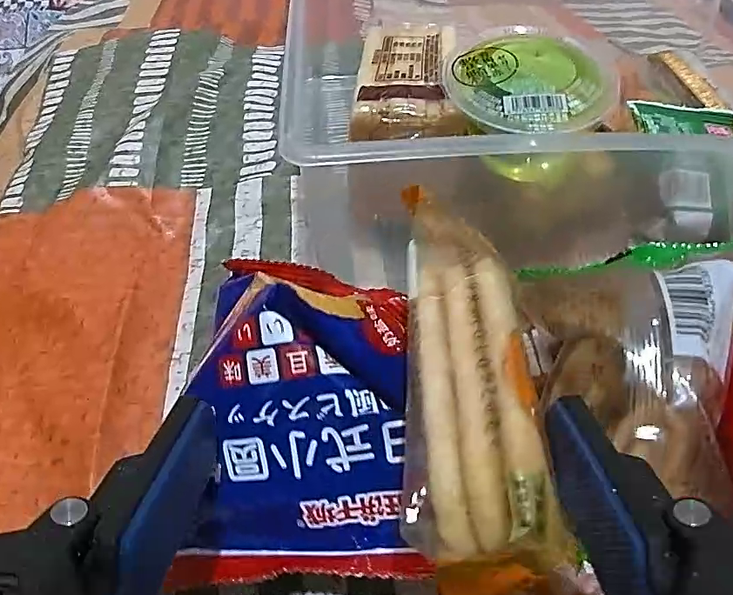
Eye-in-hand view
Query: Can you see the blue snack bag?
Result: Yes
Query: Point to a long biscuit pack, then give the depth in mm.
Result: <474, 399>, 102 millimeters
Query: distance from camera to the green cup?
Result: 149 millimeters
